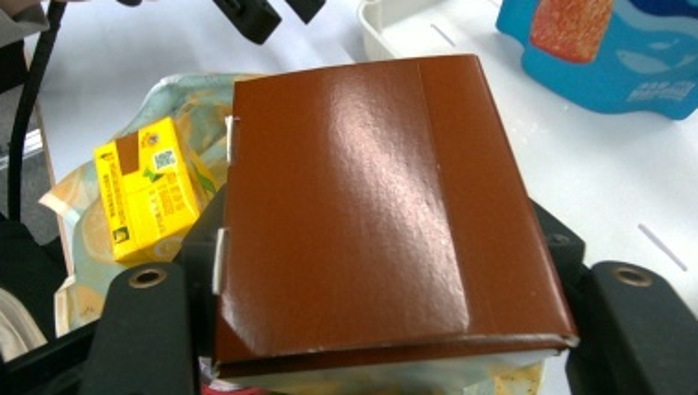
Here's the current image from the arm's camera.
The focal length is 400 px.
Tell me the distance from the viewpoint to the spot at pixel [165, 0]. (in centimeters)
41.8 cm
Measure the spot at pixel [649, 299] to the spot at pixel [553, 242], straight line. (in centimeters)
1.8 cm
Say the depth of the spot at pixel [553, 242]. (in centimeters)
8.0 cm
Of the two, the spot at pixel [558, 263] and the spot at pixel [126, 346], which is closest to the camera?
the spot at pixel [126, 346]
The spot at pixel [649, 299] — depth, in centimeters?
6.6 cm
